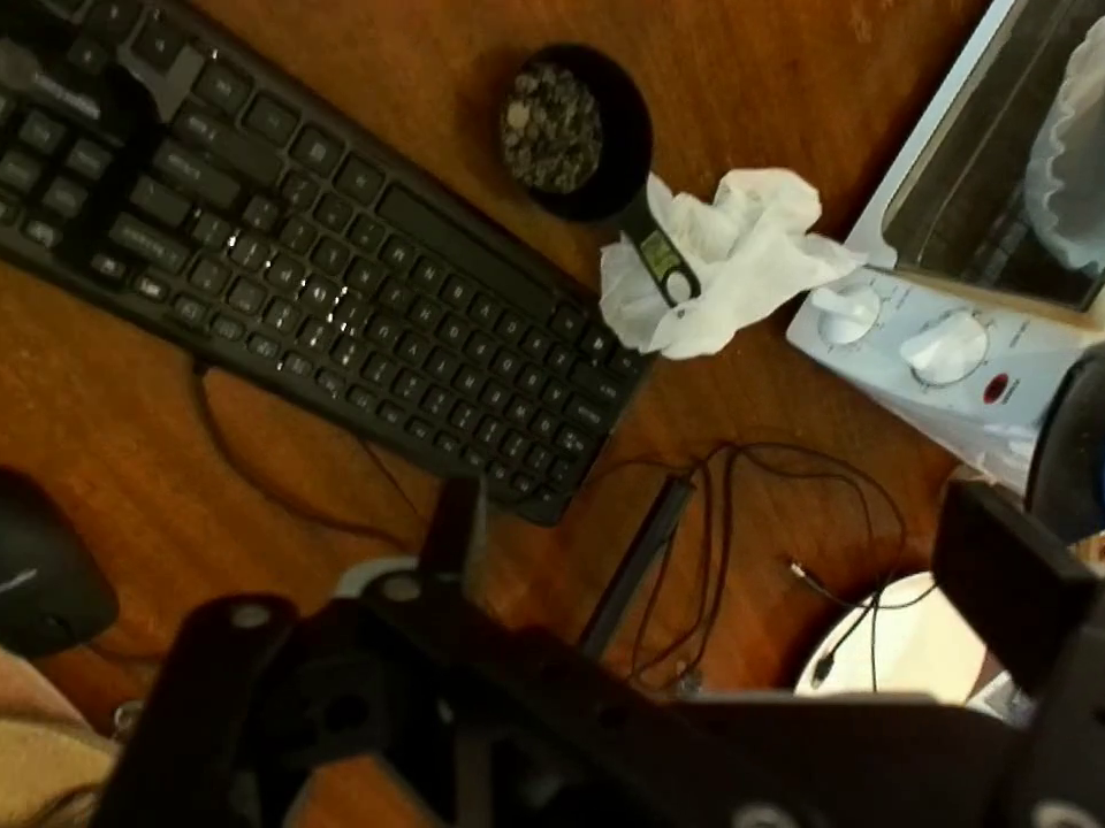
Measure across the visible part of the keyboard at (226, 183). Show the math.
Physical size ~ 13.2 cm
Edges: (152, 332), (282, 74)
Size in pixels = sqrt((282 - 152)**2 + (332 - 74)**2) = 289 px
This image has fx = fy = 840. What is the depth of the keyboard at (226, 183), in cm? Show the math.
Distance = focal length * physical size / size in pixels = 840 * 13.2 / 289 = 38.4 cm
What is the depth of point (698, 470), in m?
0.581
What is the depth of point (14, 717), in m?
0.442
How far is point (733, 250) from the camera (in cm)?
48.7
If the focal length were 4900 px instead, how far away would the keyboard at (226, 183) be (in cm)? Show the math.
Distance = focal length * physical size / size in pixels = 4900 * 13.2 / 289 = 223.8 cm
